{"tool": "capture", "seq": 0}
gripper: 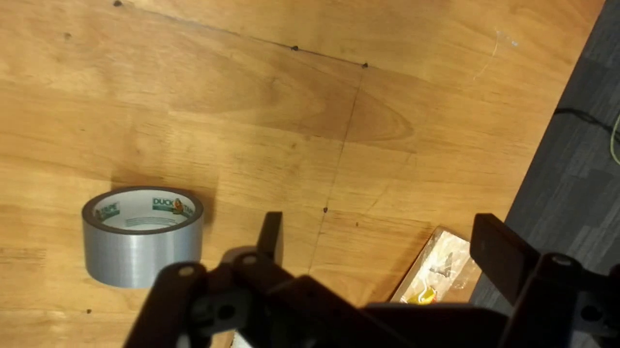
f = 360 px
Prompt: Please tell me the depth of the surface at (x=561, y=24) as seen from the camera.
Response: approx. 13.8 in

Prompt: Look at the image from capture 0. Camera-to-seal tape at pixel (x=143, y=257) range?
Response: approx. 10.3 in

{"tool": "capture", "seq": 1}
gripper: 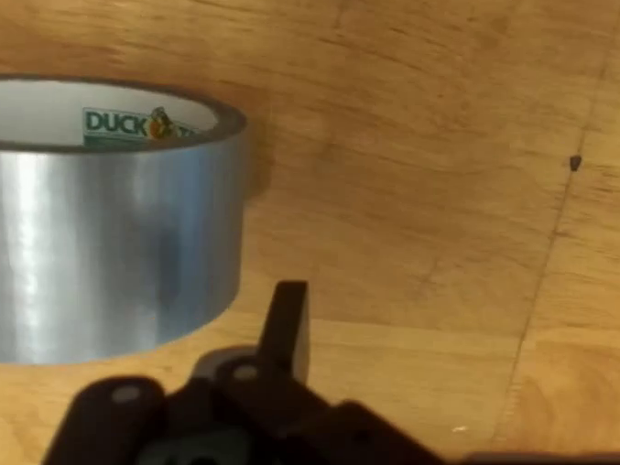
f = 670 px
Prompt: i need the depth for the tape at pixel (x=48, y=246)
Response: approx. 5.4 in

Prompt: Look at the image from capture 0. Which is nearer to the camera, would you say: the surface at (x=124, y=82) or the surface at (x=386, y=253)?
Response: the surface at (x=124, y=82)

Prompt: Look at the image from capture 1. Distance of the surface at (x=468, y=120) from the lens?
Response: approx. 9.2 in

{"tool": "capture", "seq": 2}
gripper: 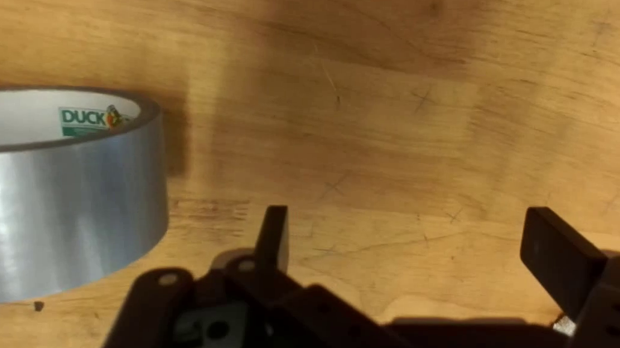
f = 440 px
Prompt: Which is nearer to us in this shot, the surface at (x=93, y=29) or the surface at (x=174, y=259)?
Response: the surface at (x=93, y=29)

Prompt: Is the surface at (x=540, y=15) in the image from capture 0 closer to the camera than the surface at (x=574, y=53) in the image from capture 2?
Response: no

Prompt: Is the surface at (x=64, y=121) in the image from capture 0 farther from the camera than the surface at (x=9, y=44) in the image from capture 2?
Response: yes

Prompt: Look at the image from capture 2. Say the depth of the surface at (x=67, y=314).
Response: approx. 9.6 in

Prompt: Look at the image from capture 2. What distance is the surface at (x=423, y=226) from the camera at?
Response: approx. 9.9 in

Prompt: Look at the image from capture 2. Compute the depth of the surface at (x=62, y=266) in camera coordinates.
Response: approx. 5.6 in

